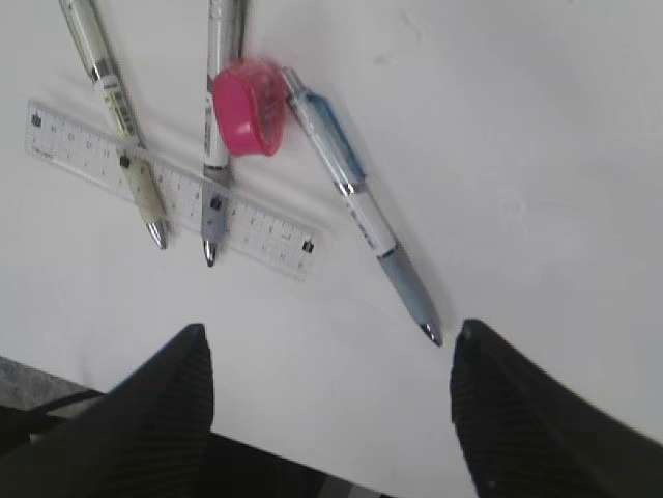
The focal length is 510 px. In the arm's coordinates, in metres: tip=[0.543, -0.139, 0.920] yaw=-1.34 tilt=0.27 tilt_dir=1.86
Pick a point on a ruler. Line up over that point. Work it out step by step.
Ruler: at (263, 233)
Going straight down, the gripper lands at: (397, 169)
Gap right in the picture ≈ -0.061 m
Gap up in the picture ≈ -0.033 m
Picture right, in the arm's axes = (cos(yaw), sin(yaw)) = (cos(-1.34), sin(-1.34)) = (0.229, -0.973)
Picture up, in the arm's axes = (-sin(yaw), cos(yaw)) = (0.973, 0.229)
Move = gap right × picture right + gap up × picture up = -0.061 × (0.229, -0.973) + (-0.033) × (0.973, 0.229) = (-0.046, 0.052) m
Target = tip + move = (0.543, -0.139) + (-0.046, 0.052) = (0.497, -0.087) m
Length of the move = √((-0.046)² + 0.052²) = 0.069 m
Already lined up (within 0.02 m)? 0.069 ≥ 0.02, so no
